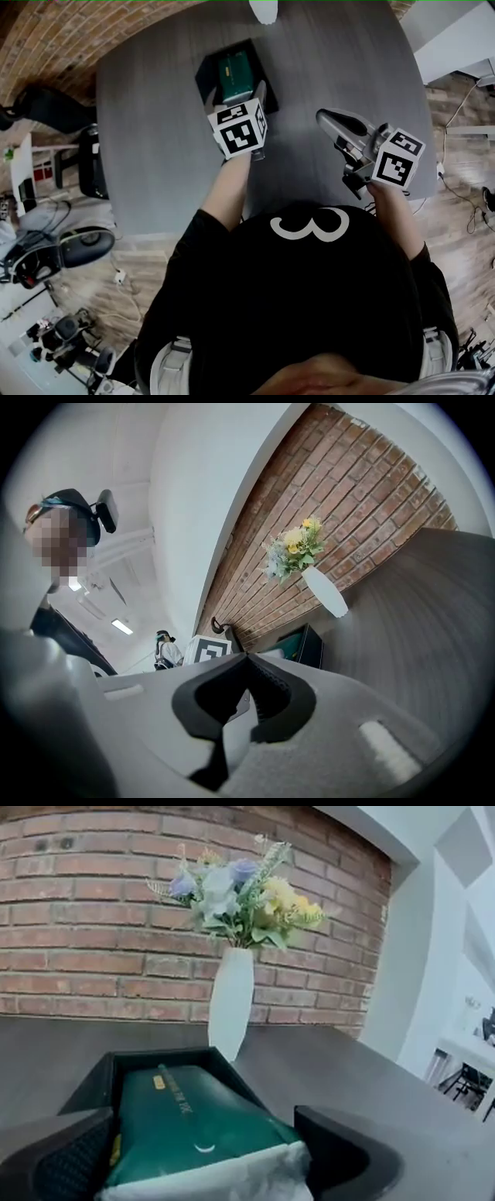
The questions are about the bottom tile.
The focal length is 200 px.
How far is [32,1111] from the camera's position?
142mm

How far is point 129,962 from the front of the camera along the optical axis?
1.390 ft

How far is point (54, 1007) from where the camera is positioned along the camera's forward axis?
0.36 metres

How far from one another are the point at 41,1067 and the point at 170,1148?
340 millimetres

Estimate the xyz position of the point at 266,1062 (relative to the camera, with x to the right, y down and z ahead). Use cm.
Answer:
(4.0, 11.9, 40.4)

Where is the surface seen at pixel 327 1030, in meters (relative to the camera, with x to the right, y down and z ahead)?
(0.268, 0.087, 0.680)

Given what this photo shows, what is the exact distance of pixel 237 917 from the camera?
28.2cm

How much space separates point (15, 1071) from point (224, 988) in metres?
0.38

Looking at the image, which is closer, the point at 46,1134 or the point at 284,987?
the point at 46,1134

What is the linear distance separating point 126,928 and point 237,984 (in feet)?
0.99

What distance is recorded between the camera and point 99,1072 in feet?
0.41

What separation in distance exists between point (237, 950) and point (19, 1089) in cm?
39.7

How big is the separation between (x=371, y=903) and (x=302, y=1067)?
655mm

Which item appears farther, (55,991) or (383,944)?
(383,944)

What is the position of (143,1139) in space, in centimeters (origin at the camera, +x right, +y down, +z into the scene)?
(-4.1, 5.7, 6.6)

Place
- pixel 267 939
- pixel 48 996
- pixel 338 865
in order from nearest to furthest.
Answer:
pixel 267 939 → pixel 48 996 → pixel 338 865

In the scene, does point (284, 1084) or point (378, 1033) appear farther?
point (378, 1033)

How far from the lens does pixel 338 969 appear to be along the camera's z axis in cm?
68.9

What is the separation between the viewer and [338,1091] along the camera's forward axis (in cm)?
35.5

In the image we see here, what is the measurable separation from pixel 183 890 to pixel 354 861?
25.95 inches

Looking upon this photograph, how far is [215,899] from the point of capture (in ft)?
0.84

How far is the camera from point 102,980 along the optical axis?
40.7 centimetres

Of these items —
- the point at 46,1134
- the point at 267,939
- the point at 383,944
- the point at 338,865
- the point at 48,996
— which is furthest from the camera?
the point at 383,944
